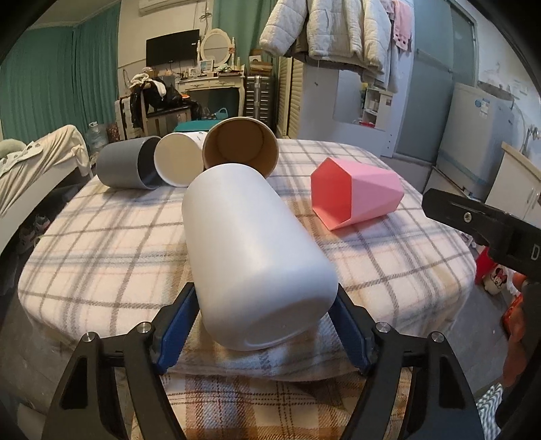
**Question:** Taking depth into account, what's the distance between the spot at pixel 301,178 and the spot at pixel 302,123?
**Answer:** 0.989 m

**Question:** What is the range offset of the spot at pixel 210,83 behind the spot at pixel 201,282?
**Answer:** 1.668 m

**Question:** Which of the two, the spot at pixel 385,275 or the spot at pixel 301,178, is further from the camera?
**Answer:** The spot at pixel 301,178

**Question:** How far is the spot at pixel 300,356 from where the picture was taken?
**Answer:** 0.109 m

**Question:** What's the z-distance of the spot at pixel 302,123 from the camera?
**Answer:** 1.080 m

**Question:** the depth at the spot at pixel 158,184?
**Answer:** 0.259 m

